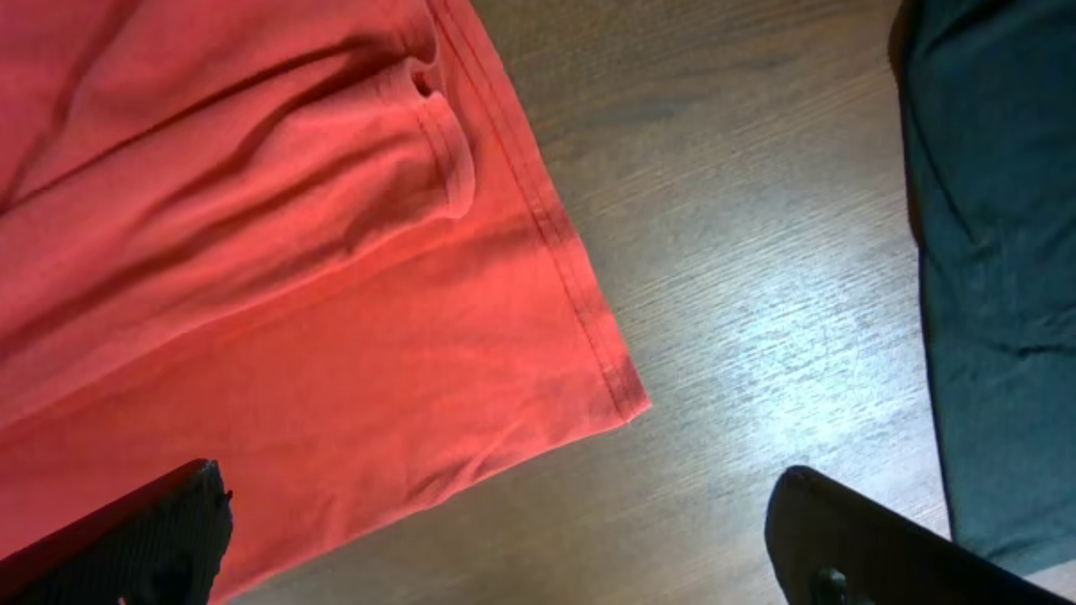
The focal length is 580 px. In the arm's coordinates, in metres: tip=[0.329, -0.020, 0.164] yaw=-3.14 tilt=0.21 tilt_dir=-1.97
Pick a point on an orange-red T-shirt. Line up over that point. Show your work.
Orange-red T-shirt: pixel (262, 280)
Spot straight below the gripper: (468, 269)
Offset right in the image: about -0.091 m
Offset up in the image: about -0.004 m
Image right, in the arm's axes = (cos(yaw), sin(yaw)) = (cos(-3.14), sin(-3.14)) = (-1.000, -0.002)
Image up, in the arm's axes = (-sin(yaw), cos(yaw)) = (0.002, -1.000)
Move = offset right * image right + offset up * image up = -0.091 * (-1.000, -0.002) + (-0.004) * (0.002, -1.000) = (0.091, 0.004) m
Target = tip + move = (0.329, -0.020) + (0.091, 0.004) = (0.420, -0.016) m
Length of the move = sqrt(0.091^2 + 0.004^2) = 0.091 m
Lined up before moving (within 0.02 m)? 0.091 >= 0.02, so no
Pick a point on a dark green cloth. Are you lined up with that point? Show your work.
Dark green cloth: pixel (990, 51)
Spot straight below the gripper: (468, 269)
Offset right in the image: about 0.227 m
Offset up in the image: about 0.096 m
Image right, in the arm's axes = (cos(yaw), sin(yaw)) = (cos(-3.14), sin(-3.14)) = (-1.000, -0.002)
Image up, in the arm's axes = (-sin(yaw), cos(yaw)) = (0.002, -1.000)
Move = offset right * image right + offset up * image up = 0.227 * (-1.000, -0.002) + 0.096 * (0.002, -1.000) = (-0.227, -0.096) m
Target = tip + move = (0.329, -0.020) + (-0.227, -0.096) = (0.102, -0.116) m
Length of the move = sqrt((-0.227)^2 + (-0.096)^2) = 0.246 m
Lined up (within 0.02 m)? 0.246 >= 0.02, so no
